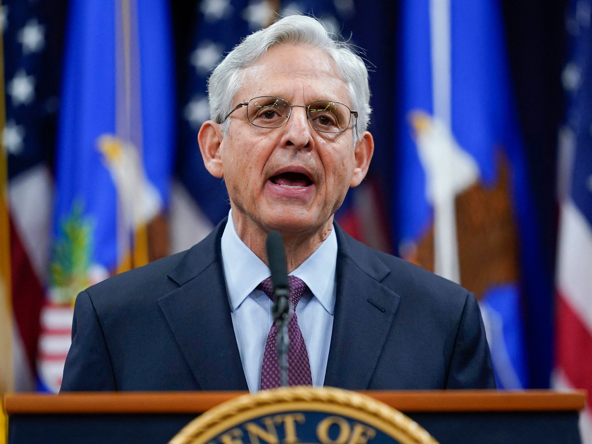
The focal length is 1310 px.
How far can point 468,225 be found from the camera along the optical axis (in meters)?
7.51

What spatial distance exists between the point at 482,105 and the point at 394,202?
80cm

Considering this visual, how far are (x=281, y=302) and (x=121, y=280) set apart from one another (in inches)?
60.5

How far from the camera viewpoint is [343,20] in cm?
787

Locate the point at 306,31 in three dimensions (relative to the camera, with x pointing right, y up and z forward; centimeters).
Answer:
(3, 54, 371)

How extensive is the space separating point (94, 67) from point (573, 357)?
10.2 ft

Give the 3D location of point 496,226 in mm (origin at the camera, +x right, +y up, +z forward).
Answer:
(1160, -26, 7568)

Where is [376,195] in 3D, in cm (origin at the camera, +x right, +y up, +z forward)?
(48, 16, 783)

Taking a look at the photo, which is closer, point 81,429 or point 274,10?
point 81,429

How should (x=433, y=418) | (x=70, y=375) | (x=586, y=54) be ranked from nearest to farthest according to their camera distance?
(x=433, y=418) < (x=70, y=375) < (x=586, y=54)

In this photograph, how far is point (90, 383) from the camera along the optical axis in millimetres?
3243

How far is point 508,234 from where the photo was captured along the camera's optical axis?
297 inches

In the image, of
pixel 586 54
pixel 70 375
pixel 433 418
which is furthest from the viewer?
pixel 586 54

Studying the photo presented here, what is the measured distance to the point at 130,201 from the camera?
7468 mm

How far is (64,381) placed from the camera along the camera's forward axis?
3.29 m

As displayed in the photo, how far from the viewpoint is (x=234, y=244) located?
3787 mm

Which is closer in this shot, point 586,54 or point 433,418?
point 433,418

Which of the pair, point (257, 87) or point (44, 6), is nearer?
point (257, 87)

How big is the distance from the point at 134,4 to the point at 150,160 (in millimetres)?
927

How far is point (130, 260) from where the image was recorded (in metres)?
7.41

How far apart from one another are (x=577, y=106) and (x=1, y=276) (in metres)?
3.33

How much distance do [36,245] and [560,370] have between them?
9.89 feet

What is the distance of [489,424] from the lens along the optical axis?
1.99m
